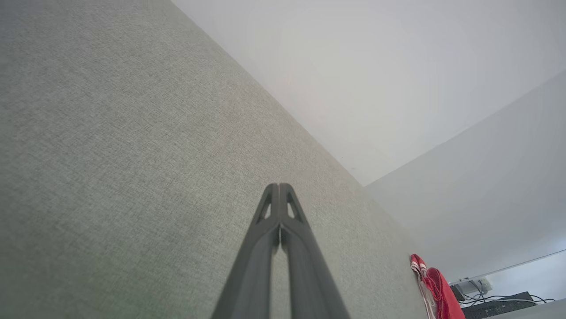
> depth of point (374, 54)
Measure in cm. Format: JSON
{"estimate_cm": 57.2}
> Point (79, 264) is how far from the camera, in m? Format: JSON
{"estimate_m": 0.117}
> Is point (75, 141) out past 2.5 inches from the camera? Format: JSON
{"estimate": true}
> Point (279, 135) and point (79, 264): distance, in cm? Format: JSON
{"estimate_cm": 26.7}
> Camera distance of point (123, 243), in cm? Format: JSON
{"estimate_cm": 13.6}
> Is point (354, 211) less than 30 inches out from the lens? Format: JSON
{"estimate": true}
